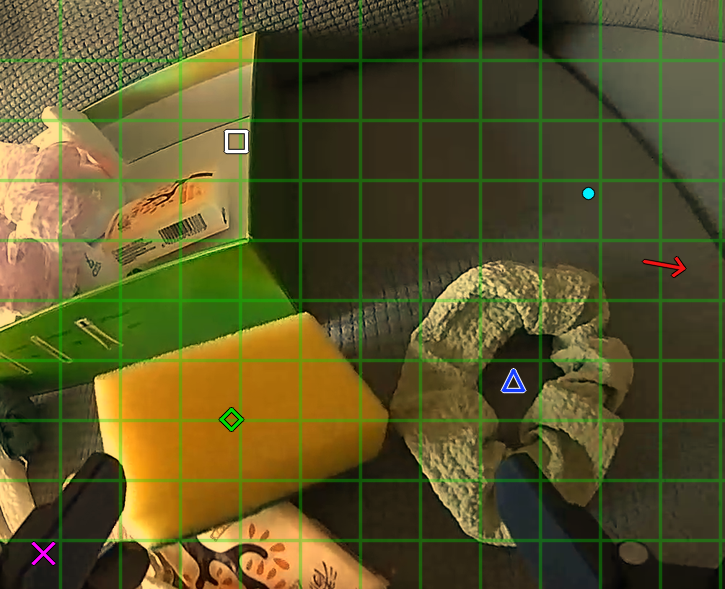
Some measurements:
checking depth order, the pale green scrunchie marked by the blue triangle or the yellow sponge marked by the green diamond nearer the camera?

The yellow sponge

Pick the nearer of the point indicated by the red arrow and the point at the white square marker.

The point indicated by the red arrow

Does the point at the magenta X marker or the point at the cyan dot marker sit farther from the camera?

The point at the cyan dot marker

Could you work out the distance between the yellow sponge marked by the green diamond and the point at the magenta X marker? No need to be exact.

Approximately 3 in

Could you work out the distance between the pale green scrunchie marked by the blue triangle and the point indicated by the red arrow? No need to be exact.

Approximately 5 in

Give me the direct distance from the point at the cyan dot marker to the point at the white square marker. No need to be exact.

Approximately 9 in

